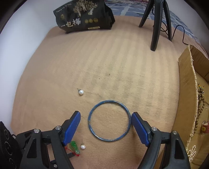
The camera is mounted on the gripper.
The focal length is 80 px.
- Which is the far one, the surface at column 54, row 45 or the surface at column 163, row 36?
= surface at column 54, row 45
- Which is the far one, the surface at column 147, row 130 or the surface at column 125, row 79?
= surface at column 125, row 79
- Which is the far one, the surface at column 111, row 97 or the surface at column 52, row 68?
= surface at column 52, row 68
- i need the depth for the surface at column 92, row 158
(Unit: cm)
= 10
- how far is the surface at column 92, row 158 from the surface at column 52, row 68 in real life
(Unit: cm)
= 25
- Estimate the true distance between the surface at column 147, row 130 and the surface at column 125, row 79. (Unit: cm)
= 10
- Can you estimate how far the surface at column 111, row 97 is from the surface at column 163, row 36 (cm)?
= 27
